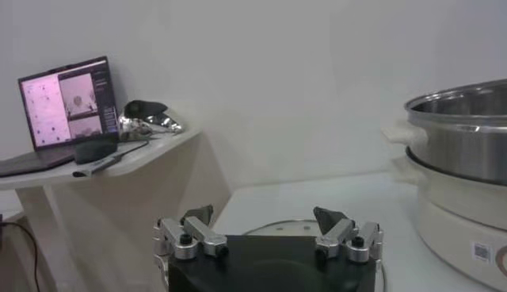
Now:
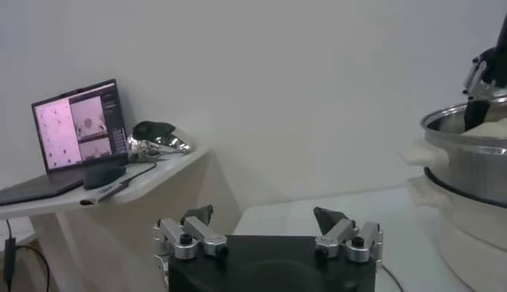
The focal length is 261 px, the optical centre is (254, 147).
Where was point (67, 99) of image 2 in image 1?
[56, 75]
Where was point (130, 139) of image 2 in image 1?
[121, 118]
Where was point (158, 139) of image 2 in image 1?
[150, 118]
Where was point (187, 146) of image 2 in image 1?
[179, 126]
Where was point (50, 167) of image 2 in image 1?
[38, 144]
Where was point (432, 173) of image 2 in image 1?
[412, 152]
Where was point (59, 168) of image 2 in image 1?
[48, 146]
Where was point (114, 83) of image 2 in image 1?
[105, 61]
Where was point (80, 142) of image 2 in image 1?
[69, 120]
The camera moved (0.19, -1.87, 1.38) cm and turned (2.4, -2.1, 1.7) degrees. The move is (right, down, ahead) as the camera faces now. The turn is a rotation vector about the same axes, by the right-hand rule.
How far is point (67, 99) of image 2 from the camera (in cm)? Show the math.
Match in image 1: (56, 75)
Lens distortion: small
With the camera's turn undone = (56, 75) rotated by (-2.4, 2.1, -1.7) degrees = (71, 94)
Parallax in y = 94 − 99 = -5 px, too small to triangulate
Depth ≈ 84.5 cm
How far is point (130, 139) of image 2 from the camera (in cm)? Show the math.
Match in image 1: (121, 118)
Lens distortion: small
With the camera's turn undone = (121, 118) rotated by (-2.4, 2.1, -1.7) degrees = (133, 133)
Parallax in y = 133 − 139 = -6 px, too small to triangulate
Depth ≈ 74.4 cm
